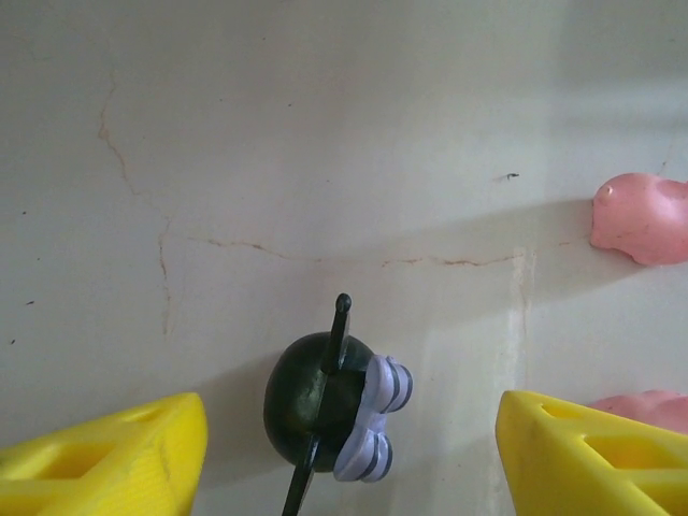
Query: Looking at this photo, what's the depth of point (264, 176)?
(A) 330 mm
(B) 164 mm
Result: (B) 164 mm
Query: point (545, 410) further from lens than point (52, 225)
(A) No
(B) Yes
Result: (A) No
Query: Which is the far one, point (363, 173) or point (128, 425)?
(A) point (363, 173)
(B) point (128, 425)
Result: (A) point (363, 173)
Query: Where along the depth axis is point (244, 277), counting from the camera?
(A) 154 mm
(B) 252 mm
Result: (A) 154 mm
